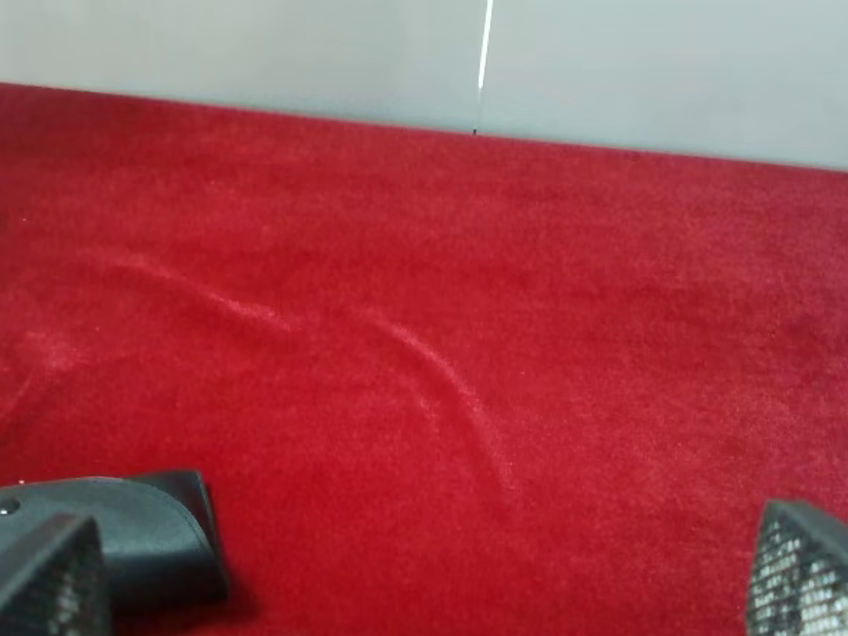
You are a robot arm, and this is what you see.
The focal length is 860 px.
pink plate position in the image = Not in view.
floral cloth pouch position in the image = Can't see any floral cloth pouch.
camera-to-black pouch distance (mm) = 366
